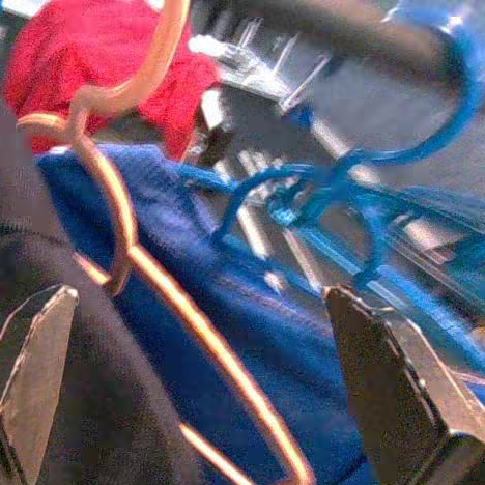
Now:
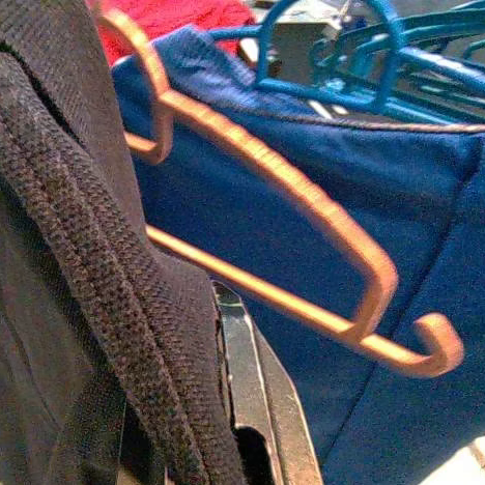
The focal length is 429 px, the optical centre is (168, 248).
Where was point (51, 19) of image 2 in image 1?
moved
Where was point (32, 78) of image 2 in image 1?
moved
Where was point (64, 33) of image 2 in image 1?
moved
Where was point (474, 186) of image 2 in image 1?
hidden
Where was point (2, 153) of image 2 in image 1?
moved
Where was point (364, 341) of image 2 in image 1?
out of view
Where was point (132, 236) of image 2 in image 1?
moved
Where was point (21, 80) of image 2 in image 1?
moved
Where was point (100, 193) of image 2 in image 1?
moved
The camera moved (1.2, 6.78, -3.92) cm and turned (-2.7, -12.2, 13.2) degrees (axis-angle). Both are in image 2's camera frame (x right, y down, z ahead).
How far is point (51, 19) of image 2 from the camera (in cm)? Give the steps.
Match in image 1: it moved, so can't triangulate
Depth by eye: about 7.3 cm
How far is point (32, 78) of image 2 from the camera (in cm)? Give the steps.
Match in image 1: it moved, so can't triangulate
Depth by eye: about 6.8 cm
